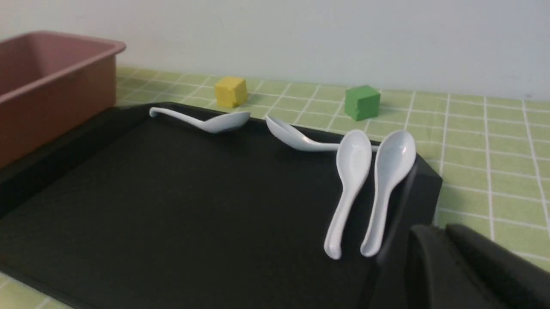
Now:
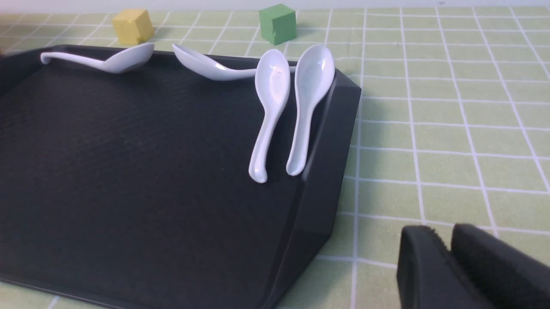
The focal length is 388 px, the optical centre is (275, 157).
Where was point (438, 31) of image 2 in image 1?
[523, 124]
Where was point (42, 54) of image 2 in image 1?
[151, 108]
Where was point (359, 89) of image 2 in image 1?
[440, 179]
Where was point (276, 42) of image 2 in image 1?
[358, 118]
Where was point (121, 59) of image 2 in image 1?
[220, 121]
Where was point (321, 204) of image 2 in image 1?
[395, 292]
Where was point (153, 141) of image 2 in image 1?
[239, 202]
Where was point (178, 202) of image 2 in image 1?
[256, 265]
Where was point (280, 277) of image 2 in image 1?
out of view
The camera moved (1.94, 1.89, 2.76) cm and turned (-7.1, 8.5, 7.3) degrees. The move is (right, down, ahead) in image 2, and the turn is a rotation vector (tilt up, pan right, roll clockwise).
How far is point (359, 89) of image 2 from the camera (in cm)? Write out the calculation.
Same point in image 1: (440, 179)
Lens distortion: small
Corrected for the turn = (440, 179) rotated by (7.1, -8.5, -7.3) degrees = (375, 114)
Disparity in y = 114 − 89 = 25 px
Pixels from centre = 114 − 157 = -43 px
Depth = (focal length × move down − pixels from centre × move ahead) ÷ disparity = (388 × 1.89 − (-43) × 2.76) ÷ 25 = (733.32 − (-118.68)) ÷ 25 = 852 ÷ 25 = 34.1 cm
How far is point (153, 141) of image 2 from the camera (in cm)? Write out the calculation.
Same point in image 1: (239, 202)
Lens distortion: small
Corrected for the turn = (239, 202) rotated by (7.1, -8.5, -7.3) degrees = (183, 162)
Disparity in x = 183 − 153 = 30 px
Pixels from centre = 183 − 275 = -92 px
Depth = (focal length × move right − pixels from centre × move ahead) ÷ disparity = (388 × 1.94 − (-92) × 2.76) ÷ 30 = (752.72 − (-253.92)) ÷ 30 = 1006.64 ÷ 30 = 33.6 cm
